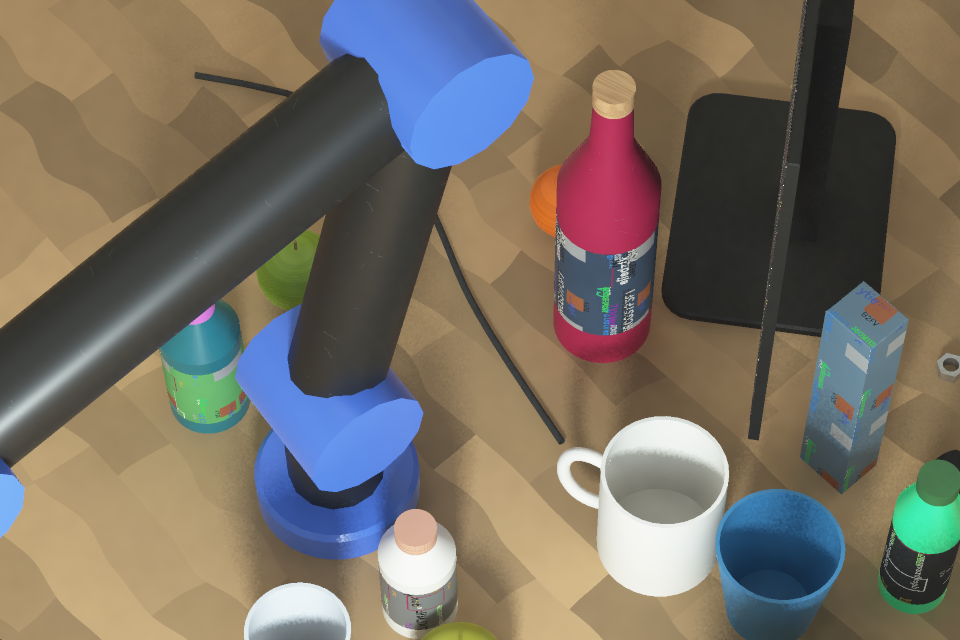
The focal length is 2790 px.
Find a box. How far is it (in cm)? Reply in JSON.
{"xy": [853, 386], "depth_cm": 197.6}
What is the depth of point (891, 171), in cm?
224.5
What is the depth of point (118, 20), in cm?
234.8
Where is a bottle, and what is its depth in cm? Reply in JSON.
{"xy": [922, 540], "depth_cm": 195.0}
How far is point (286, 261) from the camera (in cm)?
214.4
